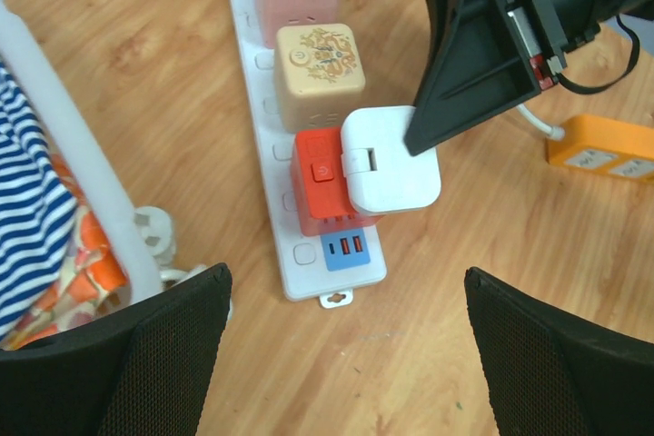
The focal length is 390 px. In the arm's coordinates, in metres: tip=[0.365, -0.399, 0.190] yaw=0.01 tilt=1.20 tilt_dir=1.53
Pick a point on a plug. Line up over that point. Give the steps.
Plug: pixel (391, 167)
Spot straight below the gripper: (313, 314)
Offset right in the image ≈ 0.035 m
Offset up in the image ≈ 0.077 m
Image right, in the arm's axes = (cos(yaw), sin(yaw)) = (cos(0.01), sin(0.01)) = (1.000, 0.010)
Image up, in the arm's axes = (-sin(yaw), cos(yaw)) = (-0.010, 1.000)
Move = offset right · image right + offset up · image up = 0.035 · (1.000, 0.010) + 0.077 · (-0.010, 1.000) = (0.034, 0.077) m
New position = tip + move = (0.365, -0.399) + (0.034, 0.077) = (0.399, -0.322) m
Length of the move = √(0.034² + 0.077²) = 0.084 m
Lined up before the move (within 0.02 m)? 0.084 ≥ 0.02, so no
